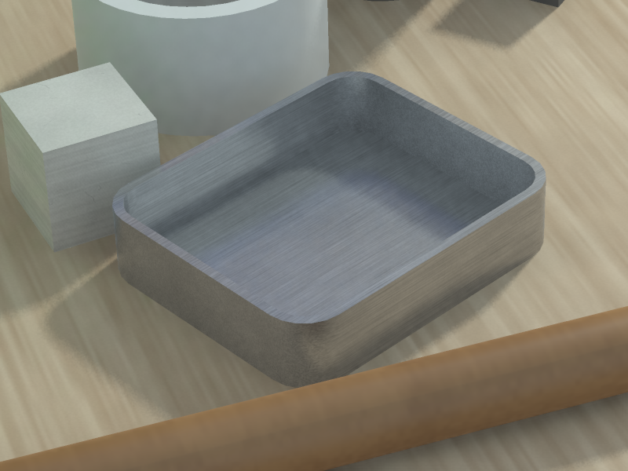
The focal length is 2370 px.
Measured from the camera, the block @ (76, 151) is 76.1cm away.
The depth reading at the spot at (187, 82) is 81.8cm.
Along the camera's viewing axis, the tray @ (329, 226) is 78.1cm out.
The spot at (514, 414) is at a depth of 69.2cm.
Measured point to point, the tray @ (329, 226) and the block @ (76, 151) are 8.7cm apart.
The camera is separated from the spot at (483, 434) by 70.0cm.
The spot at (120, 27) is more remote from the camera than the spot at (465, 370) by 12.8cm.
